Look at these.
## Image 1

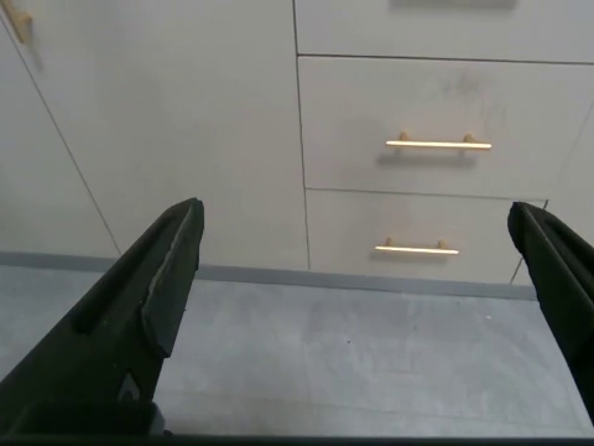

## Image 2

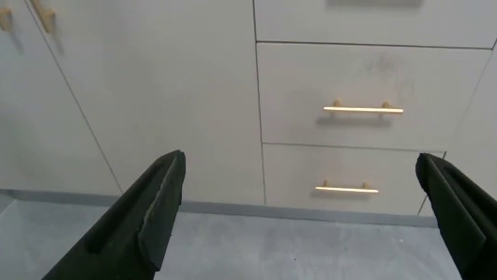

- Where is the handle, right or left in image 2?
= right
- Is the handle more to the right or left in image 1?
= right
